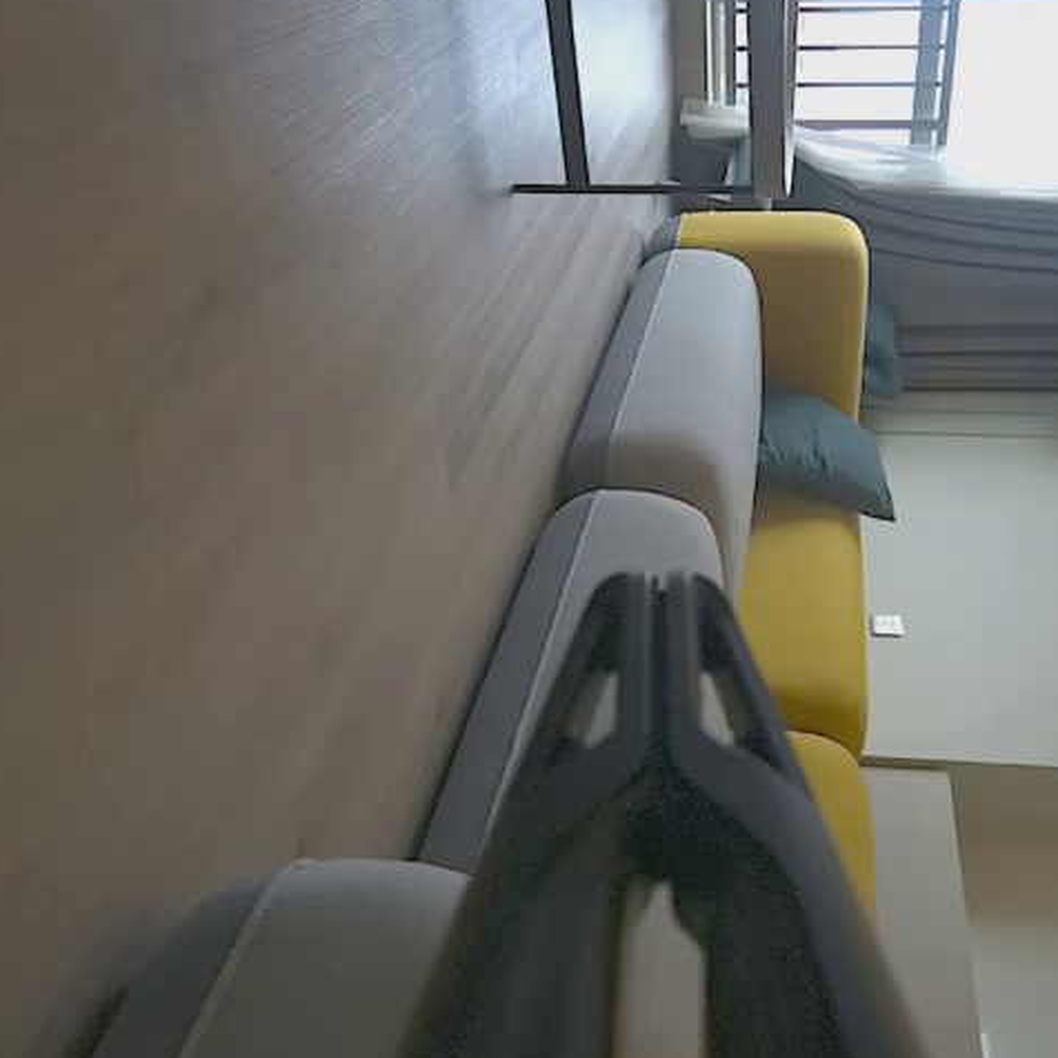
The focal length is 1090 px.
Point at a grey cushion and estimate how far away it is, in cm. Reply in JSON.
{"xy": [663, 441], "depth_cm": 202.6}
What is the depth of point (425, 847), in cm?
136.0
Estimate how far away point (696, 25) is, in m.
3.313
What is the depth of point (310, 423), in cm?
106.8
